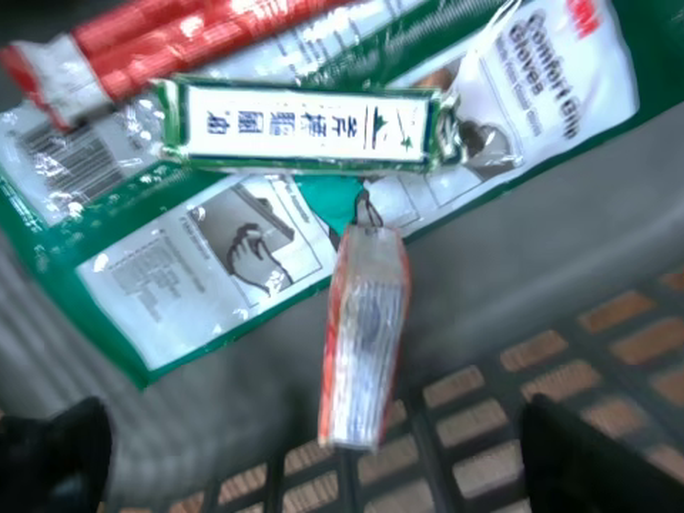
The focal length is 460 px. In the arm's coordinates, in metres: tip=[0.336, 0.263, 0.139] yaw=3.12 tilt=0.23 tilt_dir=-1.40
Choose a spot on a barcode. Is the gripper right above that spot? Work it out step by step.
Barcode: pixel (76, 164)
Going straight down, the gripper lands at: (324, 309)
Offset right in the picture: about -0.107 m
Offset up in the picture: about 0.048 m
Picture right, in the arm's axes = (cos(yaw), sin(yaw)) = (cos(3.12), sin(3.12)) = (-1.000, 0.022)
Picture up, in the arm's axes = (-sin(yaw), cos(yaw)) = (-0.022, -1.000)
Move = offset right * picture right + offset up * picture up = -0.107 * (-1.000, 0.022) + 0.048 * (-0.022, -1.000) = (0.106, -0.050) m
Goal = tip + move = (0.336, 0.263) + (0.106, -0.050) = (0.442, 0.213) m
Length of the move = sqrt(0.106^2 + (-0.050)^2) = 0.117 m
Lined up (within 0.02 m)? 0.117 >= 0.02, so no
